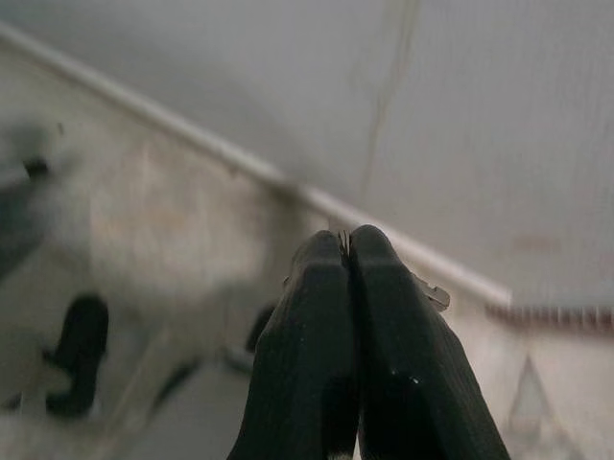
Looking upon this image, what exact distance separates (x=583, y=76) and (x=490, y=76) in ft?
0.16

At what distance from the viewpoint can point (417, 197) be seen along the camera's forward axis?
0.44 meters

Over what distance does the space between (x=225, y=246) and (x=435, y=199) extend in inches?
15.38

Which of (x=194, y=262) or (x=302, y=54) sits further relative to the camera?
(x=194, y=262)

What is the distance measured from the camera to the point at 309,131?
0.43 metres

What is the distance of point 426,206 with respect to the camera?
1.476 ft

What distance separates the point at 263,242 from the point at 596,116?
1.735ft

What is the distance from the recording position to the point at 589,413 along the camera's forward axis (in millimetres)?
639

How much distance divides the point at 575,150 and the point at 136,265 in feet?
2.13

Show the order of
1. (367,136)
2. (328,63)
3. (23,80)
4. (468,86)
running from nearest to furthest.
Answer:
(468,86) → (328,63) → (367,136) → (23,80)

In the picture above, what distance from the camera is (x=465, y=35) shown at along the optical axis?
220 millimetres

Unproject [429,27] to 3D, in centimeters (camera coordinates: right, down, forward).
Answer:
(7.4, -11.8, 22.8)

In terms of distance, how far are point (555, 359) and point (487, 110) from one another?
581 mm

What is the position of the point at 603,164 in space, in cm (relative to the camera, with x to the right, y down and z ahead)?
(19.8, -4.1, 25.4)

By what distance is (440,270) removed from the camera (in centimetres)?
60.3

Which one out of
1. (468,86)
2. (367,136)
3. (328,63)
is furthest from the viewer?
(367,136)

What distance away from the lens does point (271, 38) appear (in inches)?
12.28

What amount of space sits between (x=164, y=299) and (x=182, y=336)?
0.07 m

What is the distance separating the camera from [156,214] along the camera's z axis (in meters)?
0.70

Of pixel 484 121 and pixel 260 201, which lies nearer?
pixel 484 121

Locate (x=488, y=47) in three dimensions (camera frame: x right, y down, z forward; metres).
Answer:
(0.105, -0.103, 0.219)

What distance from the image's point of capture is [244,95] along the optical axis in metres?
0.43

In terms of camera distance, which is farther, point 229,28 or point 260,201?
point 260,201
